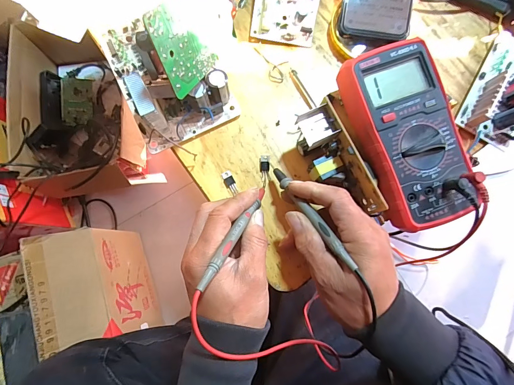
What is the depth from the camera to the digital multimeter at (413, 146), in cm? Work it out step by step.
Edges: (377, 47), (440, 225)
Actual size parallel to the image plane: about 18.6 cm
Size in the image = sqrt((440 - 377)^2 + (225 - 47)^2) = 189 px
Focal length: about 320 px
Depth = focal length * actual size / size in the image = 320 * 18.6 / 189 = 31.5 cm
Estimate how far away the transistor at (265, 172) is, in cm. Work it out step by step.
Edges: (264, 155), (264, 189)
Actual size parallel to the image plane: about 3.7 cm
Size in the image = 189 - 155 = 34 px
Depth = focal length * actual size / size in the image = 320 * 3.7 / 34 = 34.8 cm
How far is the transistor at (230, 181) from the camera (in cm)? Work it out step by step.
Edges: (224, 171), (236, 195)
Actual size parallel to the image plane: about 2.8 cm
Size in the image = sqrt((236 - 224)^2 + (195 - 171)^2) = 27 px
Depth = focal length * actual size / size in the image = 320 * 2.8 / 27 = 33.2 cm
